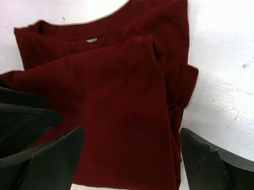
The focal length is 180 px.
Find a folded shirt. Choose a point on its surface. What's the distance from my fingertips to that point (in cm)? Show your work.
Where the fingertips would meet: at (131, 131), depth ~ 14.9 cm
Folded shirt: at (116, 109), depth ~ 23.1 cm
Ahead = object depth - fingertip depth = 23.1 - 14.9 = 8.2 cm
Right of the fingertips ~ -2.3 cm
Down from the fingertips ~ -2.0 cm
Distance = sqrt(ahead**2 + right**2 + down**2) = sqrt(8.2**2 + (-2.3)**2 + (-2.0)**2) = 8.7 cm
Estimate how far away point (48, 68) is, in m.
0.234
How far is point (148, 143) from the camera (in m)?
0.219
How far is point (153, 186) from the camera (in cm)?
22.1
